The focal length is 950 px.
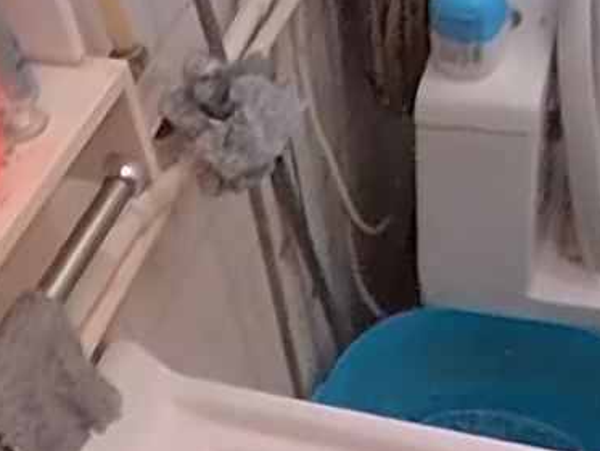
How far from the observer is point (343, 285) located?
139.1cm

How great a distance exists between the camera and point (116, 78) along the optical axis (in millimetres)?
570

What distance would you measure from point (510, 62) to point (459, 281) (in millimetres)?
340

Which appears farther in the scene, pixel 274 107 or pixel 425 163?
pixel 425 163

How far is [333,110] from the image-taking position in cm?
128.2

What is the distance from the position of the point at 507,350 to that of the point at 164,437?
815 mm

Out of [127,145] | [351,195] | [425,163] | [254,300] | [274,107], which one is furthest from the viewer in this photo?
[351,195]

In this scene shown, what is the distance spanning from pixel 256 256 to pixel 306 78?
0.299m

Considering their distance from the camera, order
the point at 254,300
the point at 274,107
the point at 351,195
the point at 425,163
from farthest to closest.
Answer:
1. the point at 351,195
2. the point at 425,163
3. the point at 254,300
4. the point at 274,107

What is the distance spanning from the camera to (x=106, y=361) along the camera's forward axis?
2.538 feet

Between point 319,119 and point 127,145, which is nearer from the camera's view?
point 127,145

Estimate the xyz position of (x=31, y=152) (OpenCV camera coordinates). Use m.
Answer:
(-0.144, -0.039, 0.519)

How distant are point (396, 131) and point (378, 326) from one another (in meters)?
0.302

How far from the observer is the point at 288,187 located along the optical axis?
1.187m

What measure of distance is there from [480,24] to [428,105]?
0.114 meters

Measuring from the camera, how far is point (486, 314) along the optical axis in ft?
4.600

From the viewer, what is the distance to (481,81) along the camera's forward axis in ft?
3.806

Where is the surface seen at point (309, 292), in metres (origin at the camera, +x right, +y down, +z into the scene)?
(0.014, 0.093, 1.318)

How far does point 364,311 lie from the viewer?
1.425m

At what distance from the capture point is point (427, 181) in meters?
1.251

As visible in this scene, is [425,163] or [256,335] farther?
[425,163]

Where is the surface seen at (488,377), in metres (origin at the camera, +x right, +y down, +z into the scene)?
(0.306, 0.247, 1.514)

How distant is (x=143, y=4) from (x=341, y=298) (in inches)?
27.35
